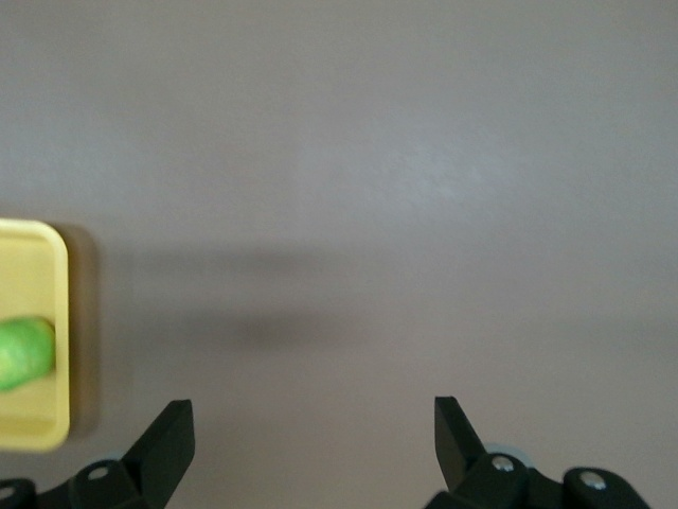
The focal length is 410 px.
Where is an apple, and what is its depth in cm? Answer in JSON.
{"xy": [23, 353], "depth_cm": 42.7}
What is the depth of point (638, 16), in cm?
42.6
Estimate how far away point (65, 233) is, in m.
0.471
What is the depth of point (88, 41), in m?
0.445
